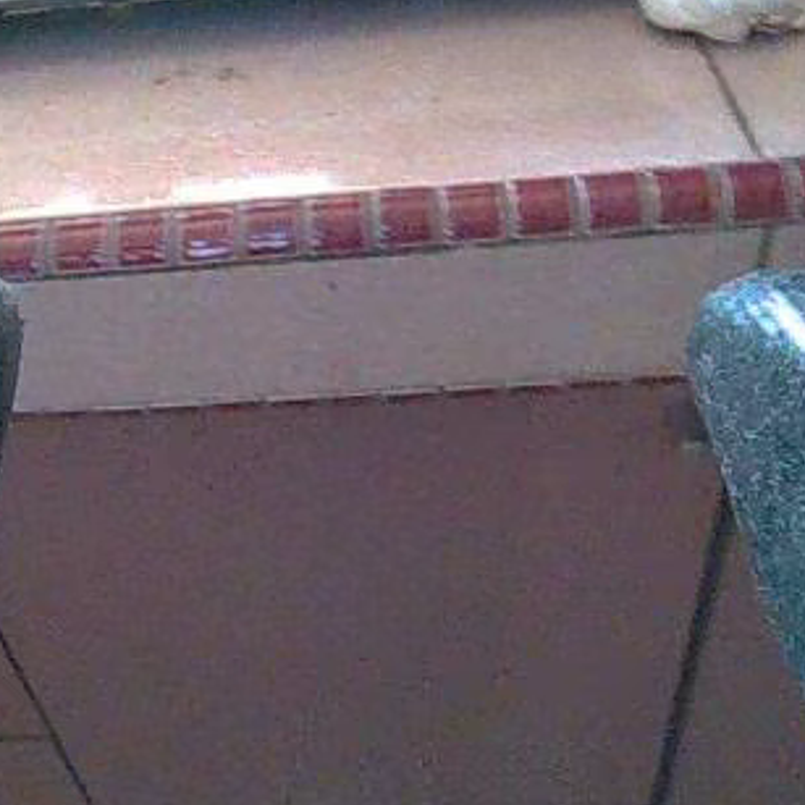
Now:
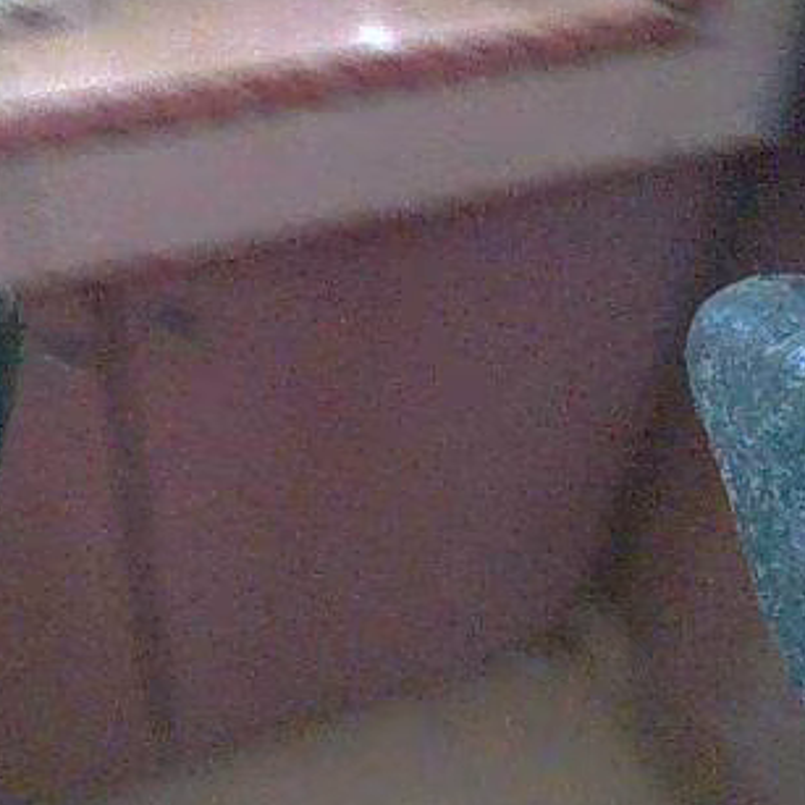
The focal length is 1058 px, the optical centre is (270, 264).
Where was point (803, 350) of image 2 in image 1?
on the gripper
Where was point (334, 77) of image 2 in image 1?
out of view
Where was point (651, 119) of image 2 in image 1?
out of view
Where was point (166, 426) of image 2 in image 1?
hidden
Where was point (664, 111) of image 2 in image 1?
out of view
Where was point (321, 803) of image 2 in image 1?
out of view
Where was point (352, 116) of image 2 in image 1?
out of view
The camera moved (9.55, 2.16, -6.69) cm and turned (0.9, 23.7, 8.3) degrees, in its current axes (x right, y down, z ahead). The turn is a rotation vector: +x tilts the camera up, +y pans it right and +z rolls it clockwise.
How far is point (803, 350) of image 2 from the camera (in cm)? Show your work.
Same point in image 1: it moves with the camera, so can't triangulate
Depth by eye ≈ 8.2 cm
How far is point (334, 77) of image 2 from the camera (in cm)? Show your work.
Same point in image 1: out of view, so can't triangulate
Depth by eye ≈ 40.6 cm
